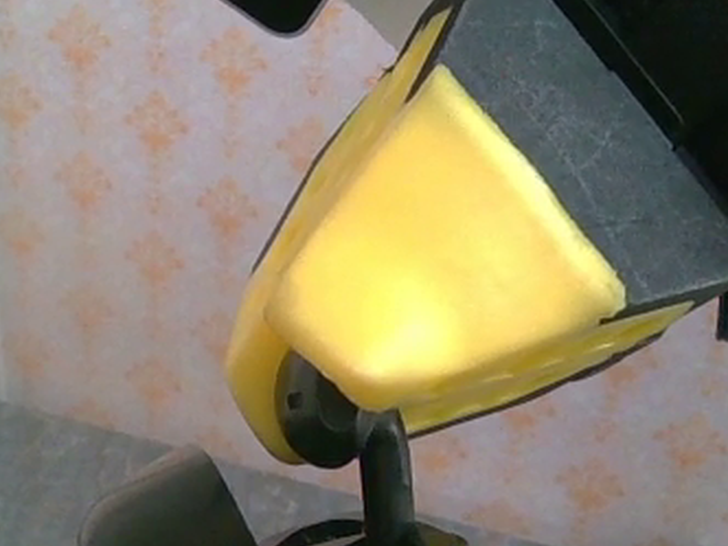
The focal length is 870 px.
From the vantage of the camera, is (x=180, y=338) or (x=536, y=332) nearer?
(x=536, y=332)

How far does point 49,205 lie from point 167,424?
0.236m

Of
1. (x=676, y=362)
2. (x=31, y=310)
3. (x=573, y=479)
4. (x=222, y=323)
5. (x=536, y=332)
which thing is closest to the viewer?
(x=536, y=332)

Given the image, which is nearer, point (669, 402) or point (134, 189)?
point (669, 402)

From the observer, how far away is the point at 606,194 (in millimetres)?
104

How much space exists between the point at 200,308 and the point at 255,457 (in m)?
0.155

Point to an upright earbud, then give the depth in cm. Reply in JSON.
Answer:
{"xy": [387, 481], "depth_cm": 9.6}

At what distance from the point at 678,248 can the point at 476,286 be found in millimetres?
30

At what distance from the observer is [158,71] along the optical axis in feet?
2.458

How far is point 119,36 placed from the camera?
750mm

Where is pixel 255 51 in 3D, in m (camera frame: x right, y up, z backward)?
(-0.087, 0.177, -0.720)

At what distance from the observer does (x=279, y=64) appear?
718 mm

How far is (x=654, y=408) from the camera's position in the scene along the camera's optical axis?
703 mm

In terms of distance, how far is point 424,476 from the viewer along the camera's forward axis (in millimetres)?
781

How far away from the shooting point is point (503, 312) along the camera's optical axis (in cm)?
9.4

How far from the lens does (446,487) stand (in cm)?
77.9

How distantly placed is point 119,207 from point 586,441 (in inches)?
18.34

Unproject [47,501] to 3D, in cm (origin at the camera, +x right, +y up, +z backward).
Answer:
(-25.8, -18.6, -69.1)
